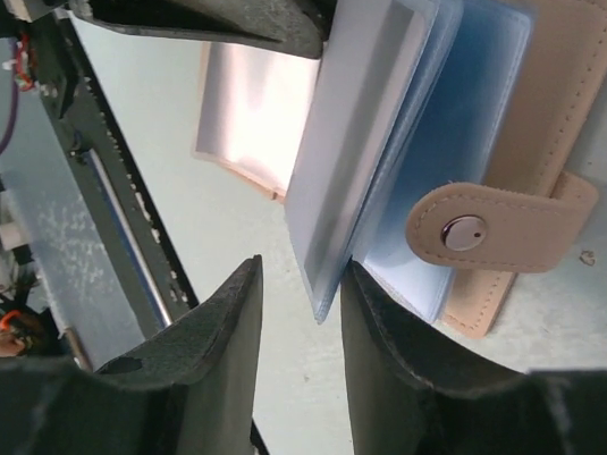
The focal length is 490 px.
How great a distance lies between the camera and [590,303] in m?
0.128

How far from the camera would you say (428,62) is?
0.338 ft

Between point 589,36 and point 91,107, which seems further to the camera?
point 91,107

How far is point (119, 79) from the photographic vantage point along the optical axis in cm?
31.2

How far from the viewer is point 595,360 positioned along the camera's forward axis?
132 millimetres

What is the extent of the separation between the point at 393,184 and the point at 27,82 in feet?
1.308

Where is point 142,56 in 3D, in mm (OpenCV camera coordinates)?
(-93, -98, 278)

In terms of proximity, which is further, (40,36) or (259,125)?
(40,36)

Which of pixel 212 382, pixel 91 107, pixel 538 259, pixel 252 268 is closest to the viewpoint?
pixel 212 382

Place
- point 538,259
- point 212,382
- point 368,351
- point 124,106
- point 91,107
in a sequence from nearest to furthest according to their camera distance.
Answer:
1. point 212,382
2. point 368,351
3. point 538,259
4. point 124,106
5. point 91,107

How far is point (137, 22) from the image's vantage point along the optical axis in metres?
0.161

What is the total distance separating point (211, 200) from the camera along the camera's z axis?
0.269 m

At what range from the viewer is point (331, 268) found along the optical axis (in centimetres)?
13.5

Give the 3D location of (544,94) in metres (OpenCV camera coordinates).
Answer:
(0.058, -0.032, 0.116)

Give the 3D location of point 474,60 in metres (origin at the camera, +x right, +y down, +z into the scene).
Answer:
(0.041, -0.040, 0.115)

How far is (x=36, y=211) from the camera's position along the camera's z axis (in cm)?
62.1

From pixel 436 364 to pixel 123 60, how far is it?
0.947 ft

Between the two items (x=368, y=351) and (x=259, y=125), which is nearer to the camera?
(x=368, y=351)

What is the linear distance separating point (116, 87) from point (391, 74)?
25.9 cm

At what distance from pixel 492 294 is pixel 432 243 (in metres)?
0.054

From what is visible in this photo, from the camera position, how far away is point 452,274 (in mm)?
147

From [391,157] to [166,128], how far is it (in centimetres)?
20.2

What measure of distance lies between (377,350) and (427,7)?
0.231 feet
